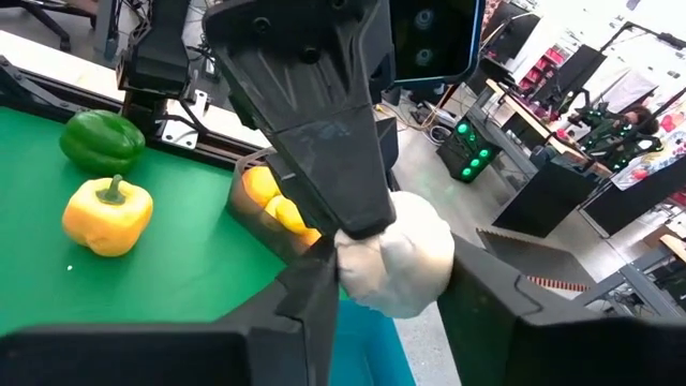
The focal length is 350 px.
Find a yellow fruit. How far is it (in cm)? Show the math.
Pixel: (289, 221)
Opposite edges: (281, 201), (297, 233)
Apparent size = sqrt((297 - 281)**2 + (233 - 201)**2) = 36 px
True size ~ 4.9 cm
Distance from the camera = focal length * true size / apparent size = 350 * 4.9 / 36 = 47.6 cm
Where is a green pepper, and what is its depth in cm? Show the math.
Pixel: (101, 139)
Opposite edges: (87, 171), (115, 113)
Apparent size = sqrt((115 - 87)**2 + (171 - 113)**2) = 64 px
True size ~ 8.1 cm
Distance from the camera = focal length * true size / apparent size = 350 * 8.1 / 64 = 44.3 cm
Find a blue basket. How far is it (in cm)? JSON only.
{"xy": [370, 360], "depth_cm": 44.6}
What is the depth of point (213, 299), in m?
0.414
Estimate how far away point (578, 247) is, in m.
3.629
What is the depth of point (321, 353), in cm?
8.0
